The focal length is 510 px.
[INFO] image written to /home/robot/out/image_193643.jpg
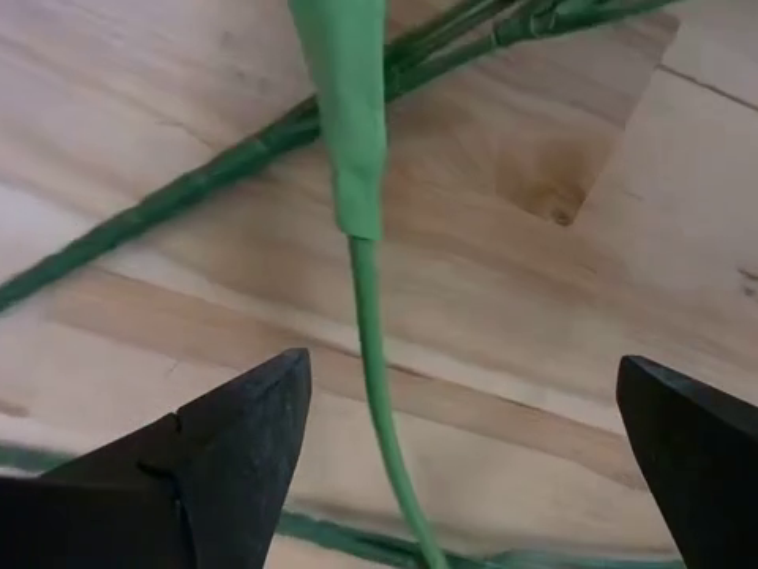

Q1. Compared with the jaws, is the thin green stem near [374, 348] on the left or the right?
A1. left

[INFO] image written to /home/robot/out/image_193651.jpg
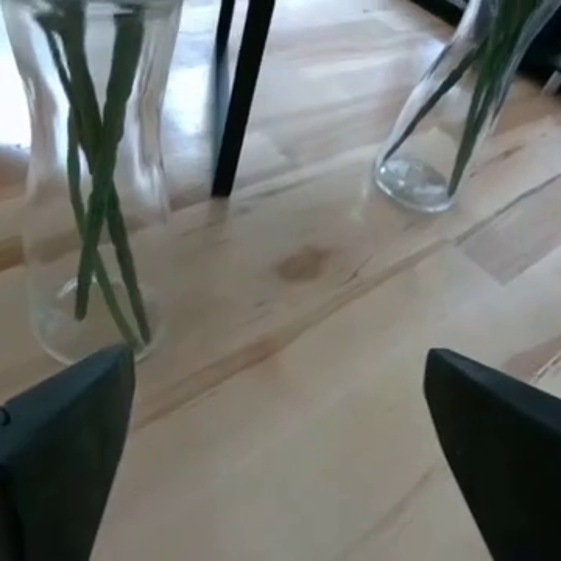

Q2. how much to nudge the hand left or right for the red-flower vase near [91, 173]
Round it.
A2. left by 0.06 metres

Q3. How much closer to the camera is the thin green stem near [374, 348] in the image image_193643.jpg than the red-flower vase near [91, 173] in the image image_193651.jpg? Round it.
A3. 0.04 metres

